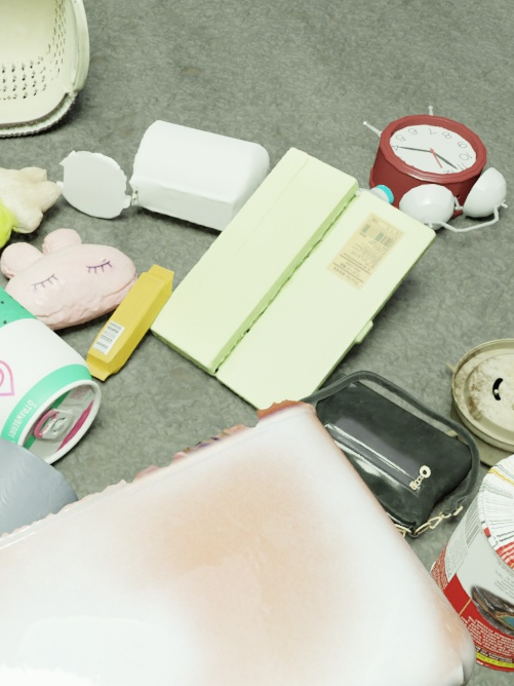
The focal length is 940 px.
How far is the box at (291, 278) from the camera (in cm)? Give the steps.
Endpoints: (356, 178), (213, 376)
Actual span ≈ 18.2 cm
Apparent span = sqrt((356 - 213)^2 + (376 - 178)^2) = 244 px
Distance = focal length * actual span / apparent span = 940 * 18.2 / 244 = 70.1 cm
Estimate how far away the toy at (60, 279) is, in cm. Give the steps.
Endpoints: (0, 270), (137, 271)
Actual span ≈ 10.7 cm
Apparent span = sqrt((137 - 0)^2 + (271 - 270)^2) = 137 px
Distance = focal length * actual span / apparent span = 940 * 10.7 / 137 = 73.4 cm
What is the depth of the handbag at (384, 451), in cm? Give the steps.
Endpoints: (352, 372), (458, 514)
Actual span ≈ 12.0 cm
Apparent span = sqrt((458 - 352)^2 + (514 - 372)^2) = 177 px
Distance = focal length * actual span / apparent span = 940 * 12.0 / 177 = 63.7 cm
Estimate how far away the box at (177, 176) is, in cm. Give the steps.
Endpoints: (61, 161), (259, 183)
Actual span ≈ 16.7 cm
Apparent span = sqrt((259 - 61)^2 + (183 - 161)^2) = 199 px
Distance = focal length * actual span / apparent span = 940 * 16.7 / 199 = 78.9 cm
